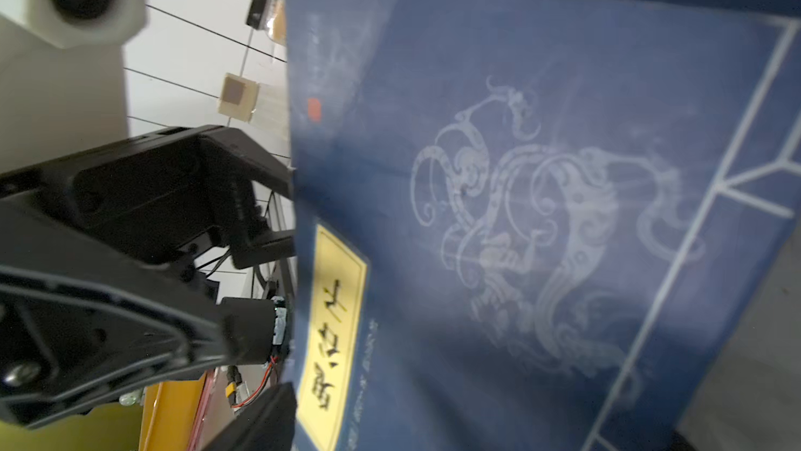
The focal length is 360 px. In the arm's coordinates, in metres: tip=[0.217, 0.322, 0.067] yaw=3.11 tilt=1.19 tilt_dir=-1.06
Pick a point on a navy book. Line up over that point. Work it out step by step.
Navy book: at (562, 161)
Where the gripper would land: (451, 402)
Error right in the image ≈ 0.049 m
Error up in the image ≈ 0.041 m
Image right, in the arm's axes = (cos(yaw), sin(yaw)) = (cos(3.11), sin(3.11)) = (-1.000, 0.032)
Image up, in the arm's axes = (-sin(yaw), cos(yaw)) = (-0.032, -1.000)
Move = error right × image right + error up × image up = 0.049 × (-1.000, 0.032) + 0.041 × (-0.032, -1.000) = (-0.050, -0.039) m
Goal = tip + move = (0.217, 0.322) + (-0.050, -0.039) = (0.167, 0.283) m
Length of the move = √((-0.050)² + (-0.039)²) = 0.063 m
Lined up to begin with (within 0.02 m)? 0.063 ≥ 0.02, so no
